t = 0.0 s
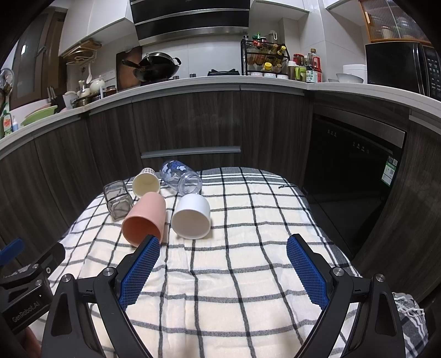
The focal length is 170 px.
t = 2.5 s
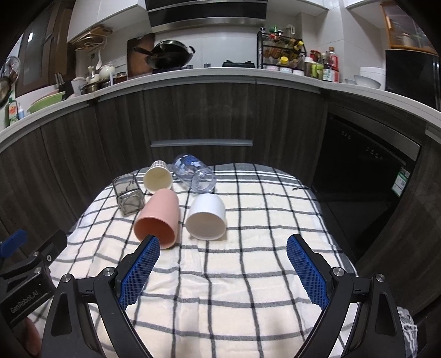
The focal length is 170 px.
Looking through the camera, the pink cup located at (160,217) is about twenty-four centimetres away.
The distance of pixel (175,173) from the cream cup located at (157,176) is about five centimetres.
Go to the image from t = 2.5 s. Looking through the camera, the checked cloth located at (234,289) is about twenty-one centimetres away.
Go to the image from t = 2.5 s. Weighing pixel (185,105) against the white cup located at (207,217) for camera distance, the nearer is the white cup located at (207,217).
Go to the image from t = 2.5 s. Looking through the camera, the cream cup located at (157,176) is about thirty-eight centimetres away.
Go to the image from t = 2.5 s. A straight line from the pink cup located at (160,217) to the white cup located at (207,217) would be seven centimetres long.
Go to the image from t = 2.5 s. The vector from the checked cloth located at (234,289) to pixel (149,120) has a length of ninety centimetres.
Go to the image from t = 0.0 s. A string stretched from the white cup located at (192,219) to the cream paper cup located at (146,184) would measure nineteen centimetres.
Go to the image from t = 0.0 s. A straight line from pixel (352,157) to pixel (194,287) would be sixty-seven centimetres long.
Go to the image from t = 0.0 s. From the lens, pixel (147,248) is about nine centimetres away.
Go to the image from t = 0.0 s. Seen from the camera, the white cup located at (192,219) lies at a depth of twenty-seven centimetres.
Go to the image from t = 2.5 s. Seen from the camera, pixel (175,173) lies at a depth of forty-two centimetres.
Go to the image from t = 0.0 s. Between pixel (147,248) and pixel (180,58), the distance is one hundred forty-nine centimetres.
